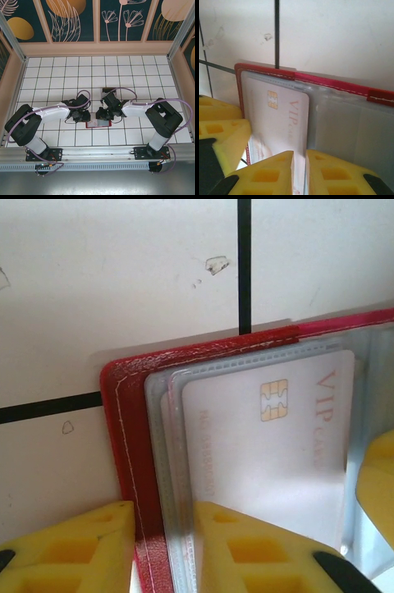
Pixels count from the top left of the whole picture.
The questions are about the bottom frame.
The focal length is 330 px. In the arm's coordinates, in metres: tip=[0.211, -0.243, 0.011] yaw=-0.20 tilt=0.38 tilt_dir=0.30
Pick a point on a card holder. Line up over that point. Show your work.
Card holder: at (129, 446)
Where the gripper would land: (163, 516)
Error right in the image ≈ -0.008 m
Error up in the image ≈ 0.022 m
Image right, in the arm's axes = (cos(yaw), sin(yaw)) = (cos(-0.20), sin(-0.20)) = (0.980, -0.199)
Image up, in the arm's axes = (-sin(yaw), cos(yaw)) = (0.199, 0.980)
Move = error right * image right + error up * image up = -0.008 * (0.980, -0.199) + 0.022 * (0.199, 0.980) = (-0.003, 0.023) m
Goal = tip + move = (0.211, -0.243) + (-0.003, 0.023) = (0.208, -0.220) m
Length of the move = sqrt((-0.003)^2 + 0.023^2) = 0.023 m
Lined up before moving (within 0.02 m)? 0.023 >= 0.02, so no
